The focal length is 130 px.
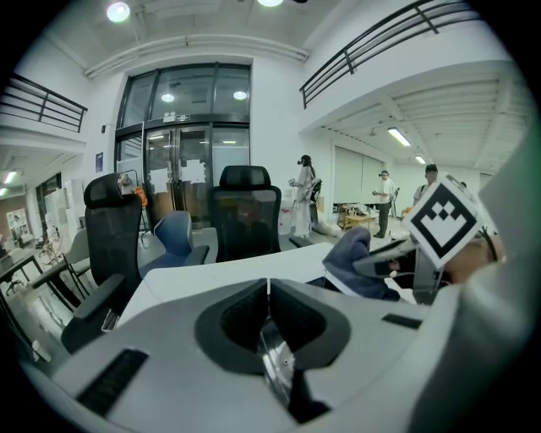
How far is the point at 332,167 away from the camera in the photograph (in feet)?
10.913

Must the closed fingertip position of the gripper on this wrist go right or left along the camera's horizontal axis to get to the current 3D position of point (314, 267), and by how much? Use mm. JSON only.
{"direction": "right", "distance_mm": 136}

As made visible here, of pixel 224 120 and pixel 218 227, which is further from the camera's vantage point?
pixel 224 120

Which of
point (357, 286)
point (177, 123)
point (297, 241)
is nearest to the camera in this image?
point (357, 286)

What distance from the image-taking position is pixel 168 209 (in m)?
2.548

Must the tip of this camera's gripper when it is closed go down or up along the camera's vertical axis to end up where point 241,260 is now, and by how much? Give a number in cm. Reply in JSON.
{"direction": "down", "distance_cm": 9.6}

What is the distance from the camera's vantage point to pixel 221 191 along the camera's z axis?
80.9 centimetres

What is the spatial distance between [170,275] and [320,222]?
9.501 ft

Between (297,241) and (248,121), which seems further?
(248,121)

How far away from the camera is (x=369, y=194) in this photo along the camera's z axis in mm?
4195

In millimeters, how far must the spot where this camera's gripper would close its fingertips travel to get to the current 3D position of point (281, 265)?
298

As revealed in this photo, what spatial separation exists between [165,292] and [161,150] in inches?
132.60

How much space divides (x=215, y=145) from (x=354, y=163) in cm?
427.5

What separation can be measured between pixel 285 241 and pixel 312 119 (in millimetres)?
2661

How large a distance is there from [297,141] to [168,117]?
122.87 inches

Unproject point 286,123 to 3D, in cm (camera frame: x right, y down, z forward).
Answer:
(44.4, -226.8, 269.3)

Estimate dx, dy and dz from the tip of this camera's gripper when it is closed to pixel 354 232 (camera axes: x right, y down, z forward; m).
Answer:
(0.148, -0.025, 0.096)

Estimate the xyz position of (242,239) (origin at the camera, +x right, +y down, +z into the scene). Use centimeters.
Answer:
(-18.4, 15.9, 86.2)

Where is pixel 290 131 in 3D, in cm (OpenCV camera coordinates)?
(52.8, -209.1, 276.2)

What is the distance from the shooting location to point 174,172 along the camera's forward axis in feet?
7.920

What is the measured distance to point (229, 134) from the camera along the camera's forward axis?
262.3cm

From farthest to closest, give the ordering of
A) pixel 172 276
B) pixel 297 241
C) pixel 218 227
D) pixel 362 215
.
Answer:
1. pixel 362 215
2. pixel 218 227
3. pixel 297 241
4. pixel 172 276

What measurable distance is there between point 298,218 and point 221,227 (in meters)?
1.801

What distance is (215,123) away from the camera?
7.933 ft

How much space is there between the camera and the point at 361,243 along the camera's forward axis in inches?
7.59

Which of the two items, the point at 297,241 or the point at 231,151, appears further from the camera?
the point at 231,151

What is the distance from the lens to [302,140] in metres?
2.902
